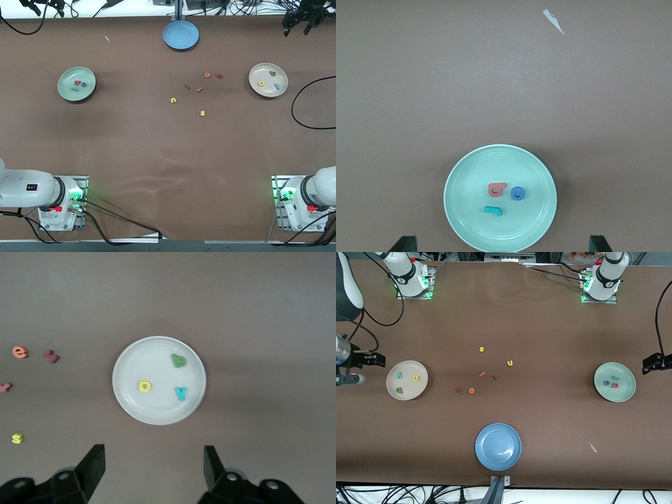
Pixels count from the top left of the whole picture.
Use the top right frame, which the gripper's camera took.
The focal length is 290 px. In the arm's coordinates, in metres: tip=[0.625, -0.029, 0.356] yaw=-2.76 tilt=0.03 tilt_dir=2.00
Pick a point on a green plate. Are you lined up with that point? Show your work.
Green plate: pixel (471, 196)
Going straight down, the gripper lands at: (516, 145)
Error right in the image ≈ -0.084 m
Error up in the image ≈ -0.096 m
Image right, in the arm's axes = (cos(yaw), sin(yaw)) = (cos(-2.76), sin(-2.76)) = (-0.928, -0.372)
Image up, in the arm's axes = (-sin(yaw), cos(yaw)) = (0.372, -0.928)
Move = error right * image right + error up * image up = -0.084 * (-0.928, -0.372) + (-0.096) * (0.372, -0.928) = (0.042, 0.120) m
New position = tip + move = (0.625, -0.029) + (0.042, 0.120) = (0.667, 0.091) m
Distance to move = sqrt(0.042^2 + 0.120^2) = 0.127 m
Lined up (within 0.02 m)? 0.127 >= 0.02, so no
